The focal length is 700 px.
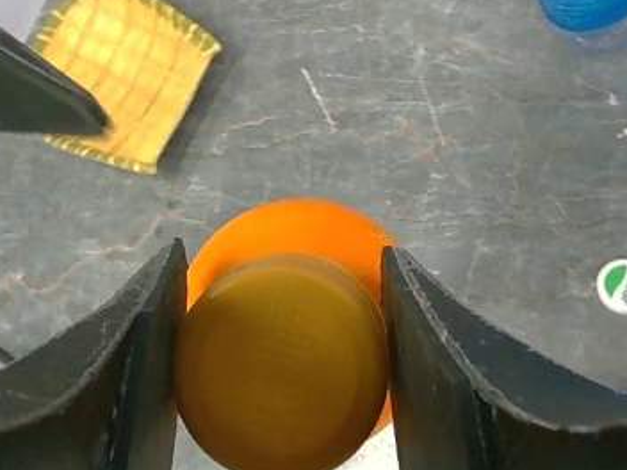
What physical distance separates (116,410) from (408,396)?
50 millimetres

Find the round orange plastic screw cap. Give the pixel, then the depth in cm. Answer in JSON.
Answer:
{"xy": [282, 362], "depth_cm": 12.6}

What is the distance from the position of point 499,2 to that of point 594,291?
221 millimetres

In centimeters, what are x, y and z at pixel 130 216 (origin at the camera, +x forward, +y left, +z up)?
(61.1, 16.1, 1.7)

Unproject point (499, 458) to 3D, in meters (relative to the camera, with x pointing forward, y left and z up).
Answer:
(0.068, -0.017, -0.021)

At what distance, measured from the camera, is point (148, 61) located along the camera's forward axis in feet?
2.050

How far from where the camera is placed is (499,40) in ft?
1.647

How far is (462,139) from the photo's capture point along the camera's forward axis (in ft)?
1.635

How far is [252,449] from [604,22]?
0.390 metres

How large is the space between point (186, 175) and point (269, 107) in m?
0.094

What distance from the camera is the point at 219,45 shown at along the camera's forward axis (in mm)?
610

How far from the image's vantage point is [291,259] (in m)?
0.130

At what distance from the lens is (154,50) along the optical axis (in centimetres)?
62.0

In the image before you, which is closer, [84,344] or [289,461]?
[84,344]

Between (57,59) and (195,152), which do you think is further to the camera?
(57,59)

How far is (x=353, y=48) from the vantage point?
0.553 m

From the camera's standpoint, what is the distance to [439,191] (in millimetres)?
498

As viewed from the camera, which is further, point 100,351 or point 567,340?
point 567,340
